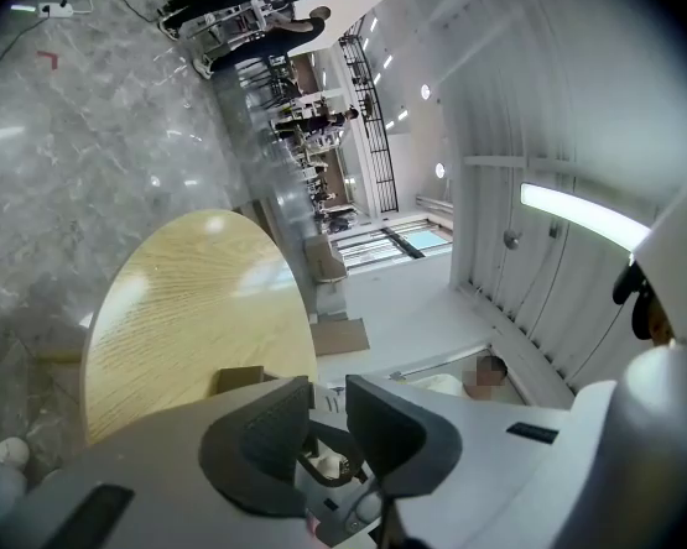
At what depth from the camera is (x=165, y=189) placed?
77.6 cm

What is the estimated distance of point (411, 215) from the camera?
528.3 centimetres

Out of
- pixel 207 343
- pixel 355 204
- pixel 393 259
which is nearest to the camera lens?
pixel 207 343

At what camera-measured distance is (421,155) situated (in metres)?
4.513

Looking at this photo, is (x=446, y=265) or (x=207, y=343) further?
(x=446, y=265)

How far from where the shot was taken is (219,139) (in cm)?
144.7

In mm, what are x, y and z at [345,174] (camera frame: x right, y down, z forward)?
(102, -2980, 5287)

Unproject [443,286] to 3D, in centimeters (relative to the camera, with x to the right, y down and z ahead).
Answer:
(171.6, 18.5, 302.7)

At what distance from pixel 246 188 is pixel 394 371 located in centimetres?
278.6

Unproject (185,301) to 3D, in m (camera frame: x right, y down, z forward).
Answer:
(-0.152, 0.024, 0.145)

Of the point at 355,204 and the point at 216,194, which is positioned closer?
the point at 216,194

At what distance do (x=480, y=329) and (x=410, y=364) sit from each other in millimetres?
1093

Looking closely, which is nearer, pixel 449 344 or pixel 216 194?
pixel 216 194

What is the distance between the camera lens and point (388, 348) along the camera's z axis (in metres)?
2.329

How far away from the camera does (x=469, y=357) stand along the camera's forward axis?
2049 mm

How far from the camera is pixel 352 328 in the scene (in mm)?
2705

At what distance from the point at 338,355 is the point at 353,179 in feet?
16.023

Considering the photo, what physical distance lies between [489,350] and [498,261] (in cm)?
116.5

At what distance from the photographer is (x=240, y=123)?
162.4cm

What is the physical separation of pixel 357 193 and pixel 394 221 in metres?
1.397

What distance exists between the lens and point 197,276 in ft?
0.556

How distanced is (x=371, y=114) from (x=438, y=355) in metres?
5.581

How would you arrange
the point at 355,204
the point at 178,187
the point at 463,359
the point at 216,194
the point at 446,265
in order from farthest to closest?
the point at 355,204 → the point at 446,265 → the point at 463,359 → the point at 216,194 → the point at 178,187
